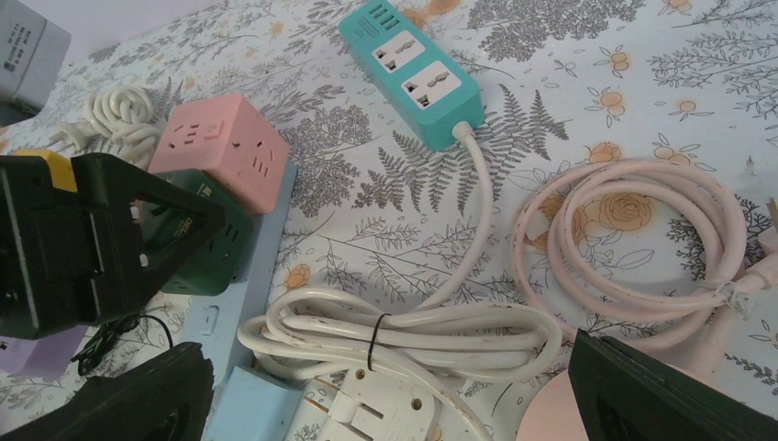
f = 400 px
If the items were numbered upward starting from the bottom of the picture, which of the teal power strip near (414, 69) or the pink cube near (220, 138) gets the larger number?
The teal power strip
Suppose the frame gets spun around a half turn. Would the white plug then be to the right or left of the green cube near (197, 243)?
Left
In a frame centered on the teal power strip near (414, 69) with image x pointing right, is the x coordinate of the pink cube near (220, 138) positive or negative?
Negative
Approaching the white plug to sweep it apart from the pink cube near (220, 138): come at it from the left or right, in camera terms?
Left
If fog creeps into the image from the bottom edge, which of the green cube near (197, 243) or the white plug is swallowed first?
The white plug
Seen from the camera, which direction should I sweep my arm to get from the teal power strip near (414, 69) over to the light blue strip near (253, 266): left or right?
Left
